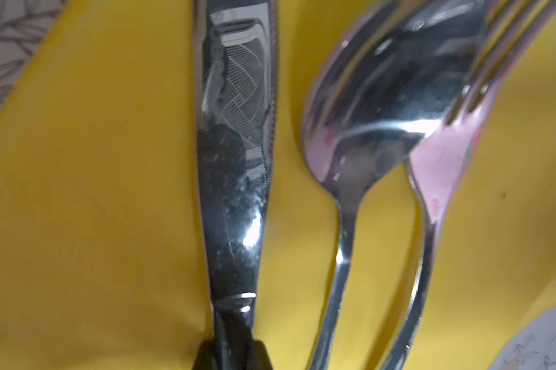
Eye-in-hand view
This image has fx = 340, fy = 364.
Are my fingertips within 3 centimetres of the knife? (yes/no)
no
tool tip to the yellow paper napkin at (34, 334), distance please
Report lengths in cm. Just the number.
5.0
